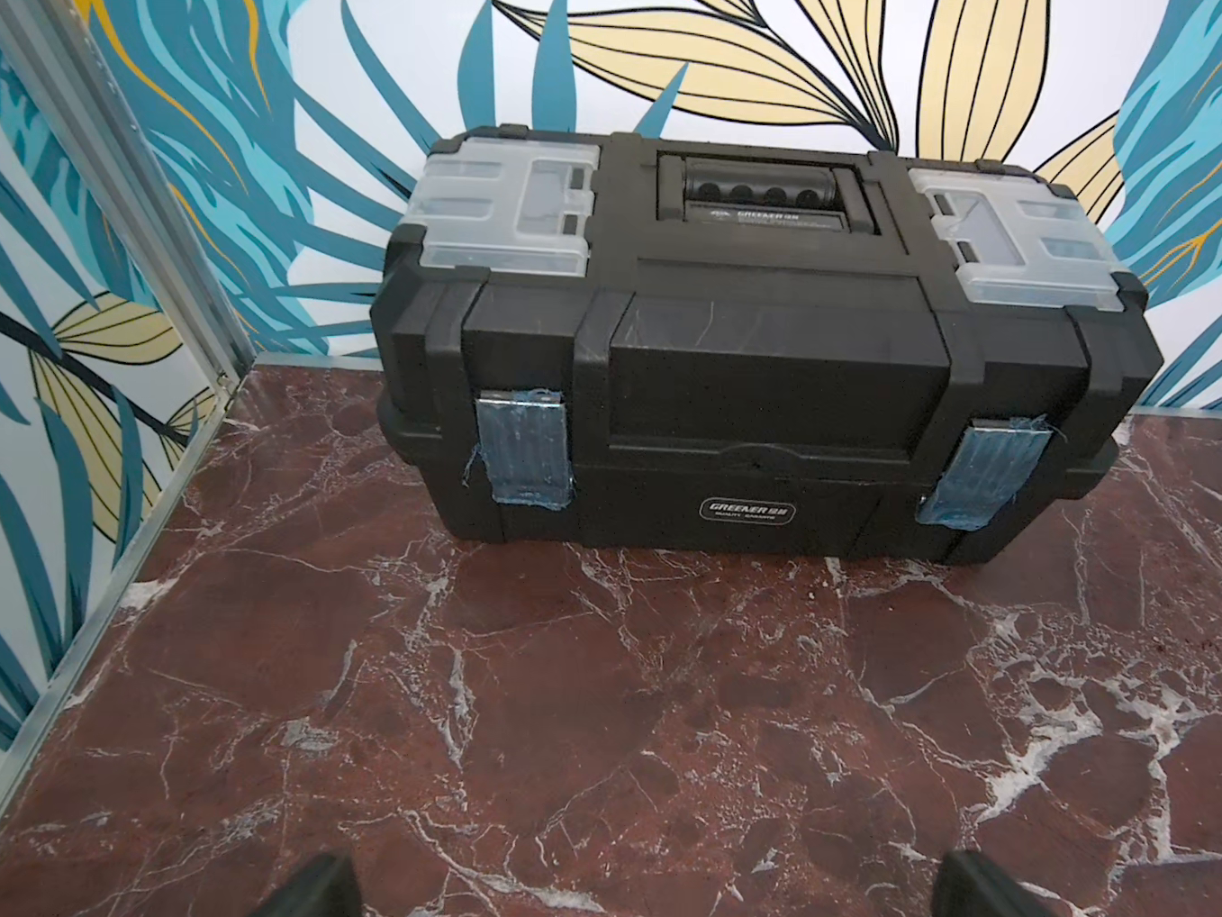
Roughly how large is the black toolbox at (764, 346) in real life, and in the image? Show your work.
Actual span ≈ 38.8 cm
Edges: (374, 327), (1159, 367)
Span in pixels = √((1159 - 374)² + (367 - 327)²) = 786 px
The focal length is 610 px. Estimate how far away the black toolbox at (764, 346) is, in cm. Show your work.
Depth = focal length × actual span / span in pixels = 610 × 38.8 / 786 = 30.1 cm
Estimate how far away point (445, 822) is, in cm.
32.3
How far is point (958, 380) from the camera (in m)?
0.294
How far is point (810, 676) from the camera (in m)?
0.381
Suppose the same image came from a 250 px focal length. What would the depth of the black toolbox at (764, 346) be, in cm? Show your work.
Depth = focal length × actual span / span in pixels = 250 × 38.8 / 786 = 12.3 cm
